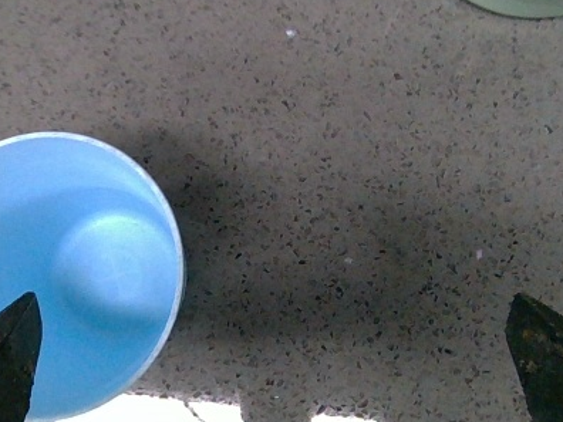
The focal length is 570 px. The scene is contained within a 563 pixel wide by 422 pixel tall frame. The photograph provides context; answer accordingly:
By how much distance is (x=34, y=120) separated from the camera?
0.228 m

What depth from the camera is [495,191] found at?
0.758ft

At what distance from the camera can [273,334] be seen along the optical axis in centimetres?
22.1

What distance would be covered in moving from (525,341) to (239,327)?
13.4cm

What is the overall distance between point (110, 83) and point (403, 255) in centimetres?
13.9

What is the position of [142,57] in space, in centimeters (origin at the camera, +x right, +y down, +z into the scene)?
(-5.9, -6.5, 23.3)

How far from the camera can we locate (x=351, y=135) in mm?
232

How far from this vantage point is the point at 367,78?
235 mm

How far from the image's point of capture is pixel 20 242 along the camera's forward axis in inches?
7.42

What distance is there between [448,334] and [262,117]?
11.0 centimetres

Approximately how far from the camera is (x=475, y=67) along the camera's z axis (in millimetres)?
238

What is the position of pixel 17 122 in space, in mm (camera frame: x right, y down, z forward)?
(-112, -37, 228)

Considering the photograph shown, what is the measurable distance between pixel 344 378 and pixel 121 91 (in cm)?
14.5

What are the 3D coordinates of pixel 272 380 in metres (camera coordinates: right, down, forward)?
(-0.004, 0.064, 0.218)

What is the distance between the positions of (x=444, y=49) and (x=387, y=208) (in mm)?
71

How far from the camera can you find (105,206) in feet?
0.697

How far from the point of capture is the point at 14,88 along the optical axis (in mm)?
230

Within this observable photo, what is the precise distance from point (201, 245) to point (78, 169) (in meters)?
0.068
